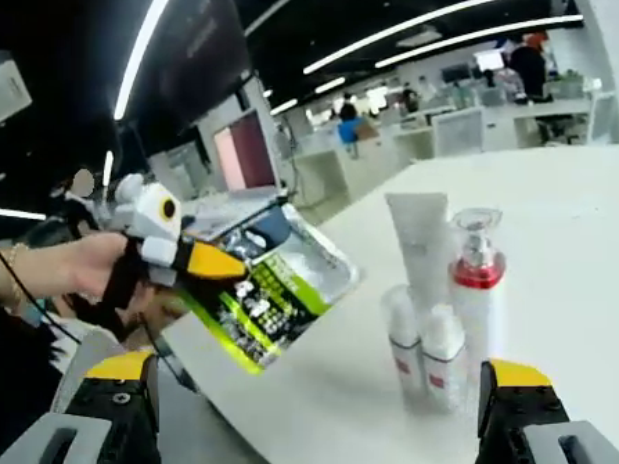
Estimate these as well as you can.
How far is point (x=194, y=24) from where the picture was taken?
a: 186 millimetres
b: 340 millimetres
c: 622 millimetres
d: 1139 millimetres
c
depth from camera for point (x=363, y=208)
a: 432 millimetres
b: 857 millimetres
b
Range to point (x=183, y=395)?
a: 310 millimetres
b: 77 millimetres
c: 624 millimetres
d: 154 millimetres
a
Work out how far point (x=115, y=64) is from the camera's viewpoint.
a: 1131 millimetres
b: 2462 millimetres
b
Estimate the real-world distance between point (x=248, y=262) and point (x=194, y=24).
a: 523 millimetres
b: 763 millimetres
b
